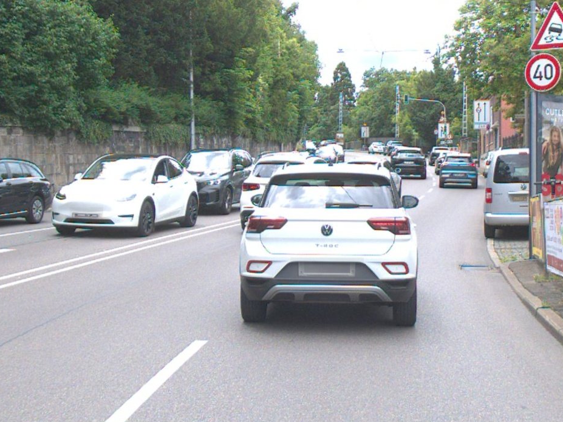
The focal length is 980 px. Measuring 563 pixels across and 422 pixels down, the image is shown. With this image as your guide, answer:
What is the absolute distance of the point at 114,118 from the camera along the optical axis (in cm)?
3522

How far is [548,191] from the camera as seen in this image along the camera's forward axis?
1366 cm

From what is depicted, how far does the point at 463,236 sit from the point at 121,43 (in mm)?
19405

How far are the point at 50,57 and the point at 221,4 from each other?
1720 cm

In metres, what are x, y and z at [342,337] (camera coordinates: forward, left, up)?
(9.06, -0.56, -1.11)

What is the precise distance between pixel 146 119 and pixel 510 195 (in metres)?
21.5

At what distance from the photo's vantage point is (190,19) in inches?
1714

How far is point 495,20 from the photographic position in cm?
4598

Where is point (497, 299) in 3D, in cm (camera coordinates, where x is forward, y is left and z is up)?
(1180, -260, -101)

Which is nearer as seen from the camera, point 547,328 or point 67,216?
point 547,328

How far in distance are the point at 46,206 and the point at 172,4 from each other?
17998 mm

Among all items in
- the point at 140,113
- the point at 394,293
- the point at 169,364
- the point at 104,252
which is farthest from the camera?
the point at 140,113

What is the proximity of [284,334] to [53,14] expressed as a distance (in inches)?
897

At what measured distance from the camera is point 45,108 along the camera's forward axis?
29737mm

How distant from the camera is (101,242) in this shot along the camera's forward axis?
61.5 feet

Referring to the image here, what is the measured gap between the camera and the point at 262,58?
61010 mm

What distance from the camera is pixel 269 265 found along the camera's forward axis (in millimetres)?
8848

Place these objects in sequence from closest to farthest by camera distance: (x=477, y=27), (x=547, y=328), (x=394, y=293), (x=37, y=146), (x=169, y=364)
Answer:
(x=169, y=364), (x=394, y=293), (x=547, y=328), (x=37, y=146), (x=477, y=27)

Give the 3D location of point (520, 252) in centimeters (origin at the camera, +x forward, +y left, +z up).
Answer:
(1791, -438, -73)

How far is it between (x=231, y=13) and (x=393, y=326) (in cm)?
3875

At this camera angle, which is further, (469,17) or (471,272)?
(469,17)

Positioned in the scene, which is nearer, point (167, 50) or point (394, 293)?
point (394, 293)

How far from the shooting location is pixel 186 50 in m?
42.8
